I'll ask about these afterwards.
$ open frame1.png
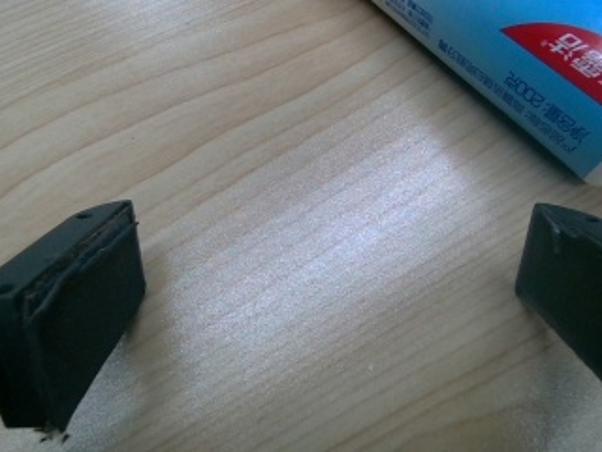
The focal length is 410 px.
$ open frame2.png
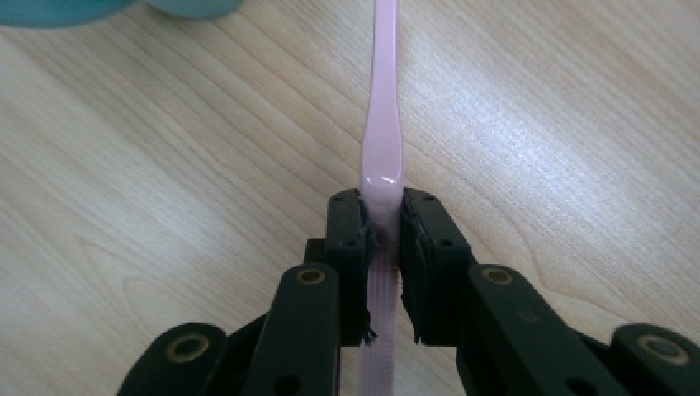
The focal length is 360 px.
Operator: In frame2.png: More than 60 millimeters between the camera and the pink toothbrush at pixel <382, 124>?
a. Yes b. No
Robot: a
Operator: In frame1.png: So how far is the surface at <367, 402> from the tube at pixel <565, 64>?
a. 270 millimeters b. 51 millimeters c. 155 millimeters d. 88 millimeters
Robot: d
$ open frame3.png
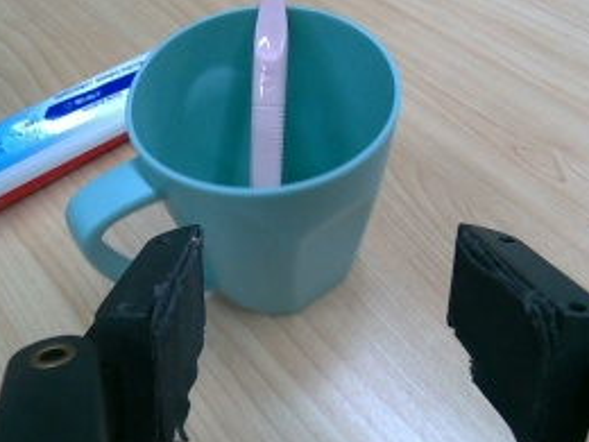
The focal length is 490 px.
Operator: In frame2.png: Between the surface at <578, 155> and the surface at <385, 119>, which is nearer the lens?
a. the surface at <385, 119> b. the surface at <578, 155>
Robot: a
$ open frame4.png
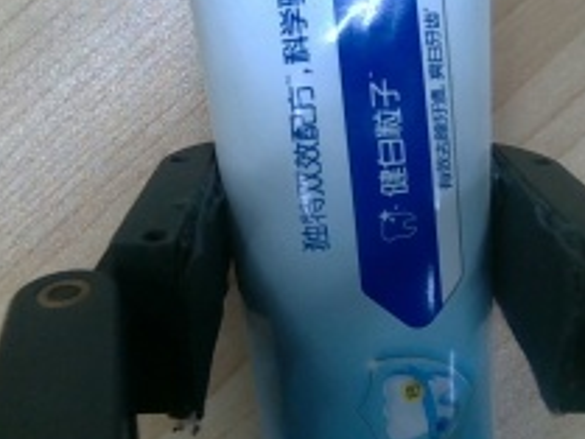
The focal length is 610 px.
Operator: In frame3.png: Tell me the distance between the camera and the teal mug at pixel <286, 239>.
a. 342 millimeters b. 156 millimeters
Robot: b
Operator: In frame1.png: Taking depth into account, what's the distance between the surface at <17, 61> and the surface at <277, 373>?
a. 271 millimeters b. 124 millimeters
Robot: b
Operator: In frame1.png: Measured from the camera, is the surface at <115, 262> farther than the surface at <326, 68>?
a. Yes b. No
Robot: b
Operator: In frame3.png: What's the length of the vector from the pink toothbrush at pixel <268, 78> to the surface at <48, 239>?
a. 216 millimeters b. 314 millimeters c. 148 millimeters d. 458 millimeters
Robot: c
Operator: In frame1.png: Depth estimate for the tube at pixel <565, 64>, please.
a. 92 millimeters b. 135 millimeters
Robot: a
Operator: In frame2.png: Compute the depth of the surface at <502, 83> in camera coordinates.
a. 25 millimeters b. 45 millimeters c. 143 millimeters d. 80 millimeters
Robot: c
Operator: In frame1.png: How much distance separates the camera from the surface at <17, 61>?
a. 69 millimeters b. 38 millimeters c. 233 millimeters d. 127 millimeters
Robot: d
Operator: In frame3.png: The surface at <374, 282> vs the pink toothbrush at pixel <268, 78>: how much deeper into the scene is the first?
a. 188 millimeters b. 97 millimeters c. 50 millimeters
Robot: c
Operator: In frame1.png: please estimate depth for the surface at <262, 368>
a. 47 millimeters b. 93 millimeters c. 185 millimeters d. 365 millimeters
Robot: b
